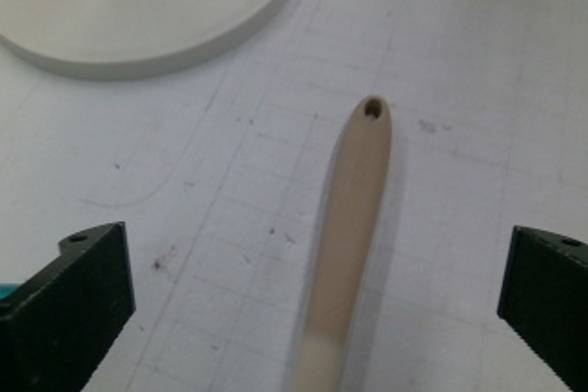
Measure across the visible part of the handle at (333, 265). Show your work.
Actual size ≈ 1.9 cm
Endpoints: (315, 262), (363, 272)
Size in the image = √((363 − 315)² + (272 − 262)²) = 49 px
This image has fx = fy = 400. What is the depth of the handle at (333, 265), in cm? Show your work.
Distance = focal length × actual size / size in the image = 400 × 1.9 / 49 = 15.5 cm
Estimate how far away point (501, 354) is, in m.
0.15
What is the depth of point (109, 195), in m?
0.19
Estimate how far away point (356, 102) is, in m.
0.21
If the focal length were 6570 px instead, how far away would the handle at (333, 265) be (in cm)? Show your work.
Distance = focal length × actual size / size in the image = 6570 × 1.9 / 49 = 254.8 cm
